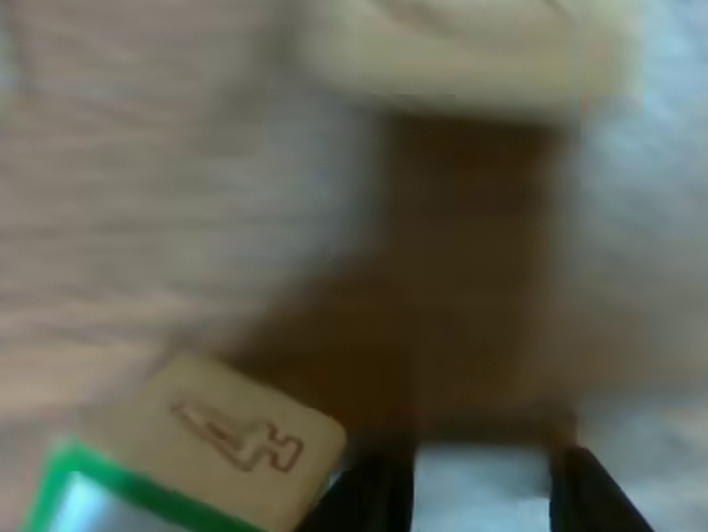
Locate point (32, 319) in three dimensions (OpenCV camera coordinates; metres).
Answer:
(-0.049, 0.008, 0.107)

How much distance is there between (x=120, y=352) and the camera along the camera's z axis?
10.6 centimetres

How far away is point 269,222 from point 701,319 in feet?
0.21

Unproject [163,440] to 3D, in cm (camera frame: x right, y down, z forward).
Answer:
(-2.6, 2.5, 9.6)

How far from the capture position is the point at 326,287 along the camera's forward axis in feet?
0.32

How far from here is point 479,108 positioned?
87mm

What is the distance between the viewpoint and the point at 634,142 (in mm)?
83

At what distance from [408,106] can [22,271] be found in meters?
0.06

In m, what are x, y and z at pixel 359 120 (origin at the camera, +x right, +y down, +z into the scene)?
(0.001, -0.020, 0.091)

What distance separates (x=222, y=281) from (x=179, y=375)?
0.052ft

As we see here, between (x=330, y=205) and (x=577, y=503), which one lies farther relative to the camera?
(x=330, y=205)

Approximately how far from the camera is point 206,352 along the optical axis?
0.337ft

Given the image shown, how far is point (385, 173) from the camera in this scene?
9.2cm

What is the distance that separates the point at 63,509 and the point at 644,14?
0.357 feet

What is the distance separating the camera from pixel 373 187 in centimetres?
9.2

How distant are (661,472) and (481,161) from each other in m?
0.06

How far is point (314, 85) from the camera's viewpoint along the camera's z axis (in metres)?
0.09

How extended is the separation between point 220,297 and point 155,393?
0.67 inches

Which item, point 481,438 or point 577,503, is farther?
point 481,438

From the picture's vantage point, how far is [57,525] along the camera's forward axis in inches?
4.03
